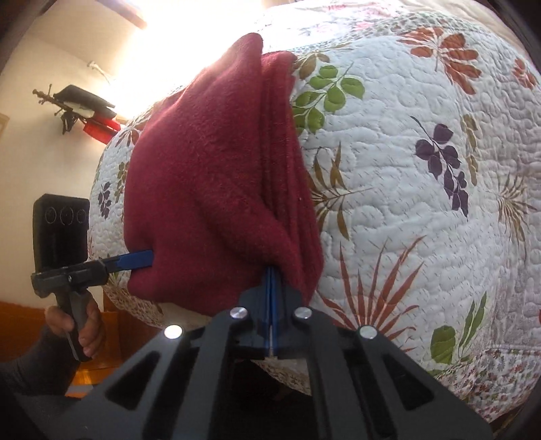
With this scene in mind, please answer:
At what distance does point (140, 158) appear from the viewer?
188mm

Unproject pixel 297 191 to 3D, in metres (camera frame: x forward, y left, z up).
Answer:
(0.136, -0.017, 0.020)

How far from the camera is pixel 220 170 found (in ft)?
0.408

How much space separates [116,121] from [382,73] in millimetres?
2685

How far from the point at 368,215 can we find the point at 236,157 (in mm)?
99

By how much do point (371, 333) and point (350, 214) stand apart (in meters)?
0.094

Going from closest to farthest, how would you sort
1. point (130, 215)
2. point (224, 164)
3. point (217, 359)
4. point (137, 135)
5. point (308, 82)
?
point (217, 359) → point (224, 164) → point (308, 82) → point (130, 215) → point (137, 135)

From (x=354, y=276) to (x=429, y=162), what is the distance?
11.4 cm

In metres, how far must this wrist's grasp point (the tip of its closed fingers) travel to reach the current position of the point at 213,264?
0.042

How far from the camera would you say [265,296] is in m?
0.091

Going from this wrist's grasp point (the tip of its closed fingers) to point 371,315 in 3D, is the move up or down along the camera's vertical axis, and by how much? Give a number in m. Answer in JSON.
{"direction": "down", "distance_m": 0.032}

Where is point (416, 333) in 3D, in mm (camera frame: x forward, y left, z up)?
(114, -111, -86)

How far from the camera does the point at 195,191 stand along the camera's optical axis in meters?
0.133

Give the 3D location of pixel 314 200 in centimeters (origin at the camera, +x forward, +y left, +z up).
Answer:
(15.3, -3.2, 1.6)

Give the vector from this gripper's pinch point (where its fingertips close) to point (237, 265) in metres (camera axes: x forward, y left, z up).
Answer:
(0.001, 0.023, 0.009)

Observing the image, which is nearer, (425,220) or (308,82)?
(425,220)

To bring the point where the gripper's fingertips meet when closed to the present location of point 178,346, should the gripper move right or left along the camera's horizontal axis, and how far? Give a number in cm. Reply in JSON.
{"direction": "left", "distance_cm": 3.4}

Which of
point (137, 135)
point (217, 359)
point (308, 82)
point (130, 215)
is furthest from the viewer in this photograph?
point (137, 135)

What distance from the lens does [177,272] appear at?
0.148 meters

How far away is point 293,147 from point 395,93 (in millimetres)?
120

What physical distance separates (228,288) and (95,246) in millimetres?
468

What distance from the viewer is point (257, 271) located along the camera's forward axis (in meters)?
0.125

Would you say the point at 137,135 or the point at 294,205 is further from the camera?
the point at 137,135

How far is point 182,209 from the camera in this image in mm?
144

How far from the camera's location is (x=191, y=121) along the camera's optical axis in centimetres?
14.1

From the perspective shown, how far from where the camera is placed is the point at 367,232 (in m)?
0.137

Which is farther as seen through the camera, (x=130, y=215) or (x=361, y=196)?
(x=130, y=215)
